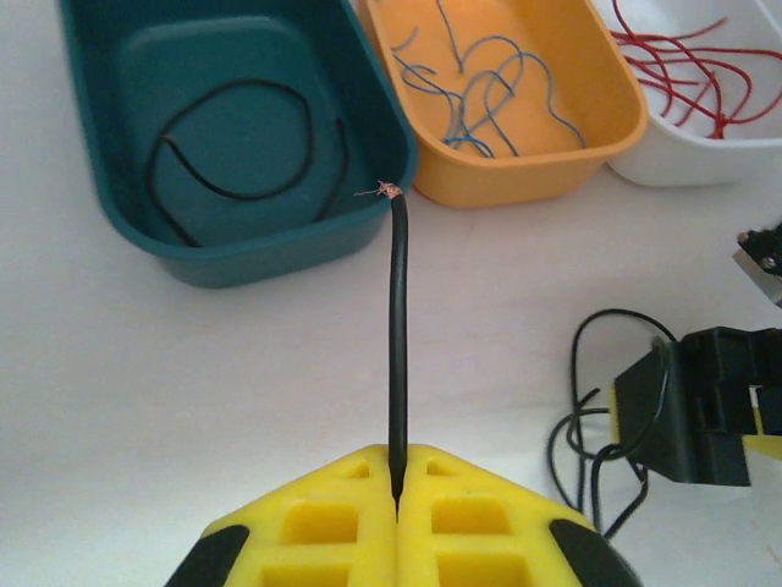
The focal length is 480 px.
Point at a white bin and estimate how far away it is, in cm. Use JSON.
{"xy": [684, 165], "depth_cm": 34.0}
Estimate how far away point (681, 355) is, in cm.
21.0
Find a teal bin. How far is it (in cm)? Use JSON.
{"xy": [246, 251], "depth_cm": 22.7}
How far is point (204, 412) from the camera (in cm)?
25.2
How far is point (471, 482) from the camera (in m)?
0.075
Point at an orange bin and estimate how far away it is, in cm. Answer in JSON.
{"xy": [526, 177], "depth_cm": 29.2}
